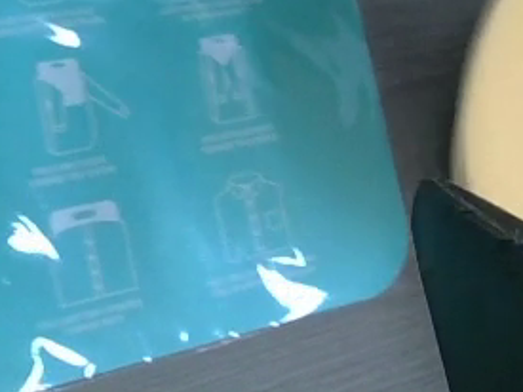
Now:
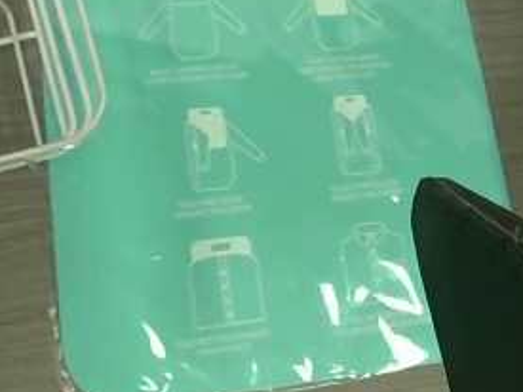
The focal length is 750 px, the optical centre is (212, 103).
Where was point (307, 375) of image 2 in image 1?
[186, 341]
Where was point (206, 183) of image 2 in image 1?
[64, 145]
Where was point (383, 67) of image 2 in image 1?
[253, 2]
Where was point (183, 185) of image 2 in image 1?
[37, 150]
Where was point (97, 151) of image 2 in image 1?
out of view
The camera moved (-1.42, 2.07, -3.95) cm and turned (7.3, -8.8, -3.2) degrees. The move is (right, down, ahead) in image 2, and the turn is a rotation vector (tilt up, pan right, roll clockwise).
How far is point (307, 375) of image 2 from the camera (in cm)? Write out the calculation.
Match in image 1: (186, 341)
Lens distortion: small
Without the rotation = (186, 341) rotated by (-7.3, 8.8, 3.2) degrees = (287, 454)
Disparity in y = 454 - 375 = 79 px
Pixels from centre = 454 - 103 = 351 px
Depth = (focal length · move down - pixels from centre · move ahead) / disparity = (750 · 2.07 - 351 · (-3.95)) / 79 = (1552.5 - (-1386.45)) / 79 = 2938.95 / 79 = 37.2 cm
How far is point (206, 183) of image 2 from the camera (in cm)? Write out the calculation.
Match in image 1: (64, 145)
Lens distortion: small
Without the rotation = (64, 145) rotated by (-7.3, 8.8, 3.2) degrees = (175, 235)
Disparity in y = 235 - 183 = 52 px
Pixels from centre = 235 - 103 = 132 px
Depth = (focal length · move down - pixels from centre · move ahead) / disparity = (750 · 2.07 - 132 · (-3.95)) / 52 = (1552.5 - (-521.4)) / 52 = 2073.9 / 52 = 39.9 cm
